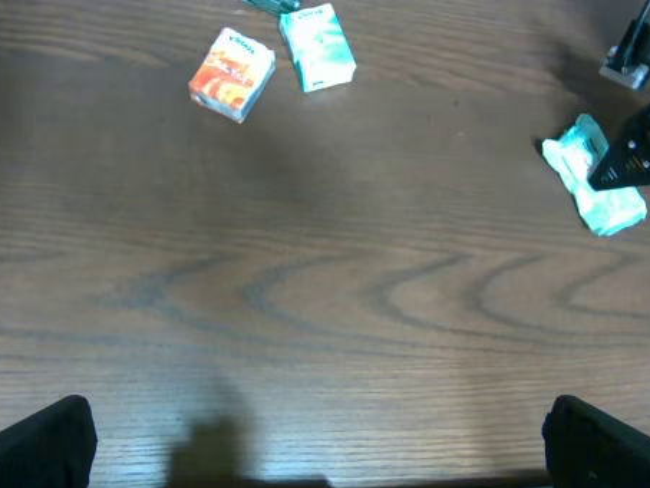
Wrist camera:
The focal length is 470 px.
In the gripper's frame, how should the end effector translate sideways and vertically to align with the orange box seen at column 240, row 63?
Go 6.7 centimeters to the left and 4.6 centimeters up.

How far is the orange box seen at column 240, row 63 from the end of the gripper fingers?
Distance is 39.3 centimeters.

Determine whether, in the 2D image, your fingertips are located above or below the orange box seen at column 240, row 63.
In the 2D image, the fingertips are below the orange box seen at column 240, row 63.

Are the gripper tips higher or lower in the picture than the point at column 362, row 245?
In the picture, the gripper tips appear lower than the point at column 362, row 245.

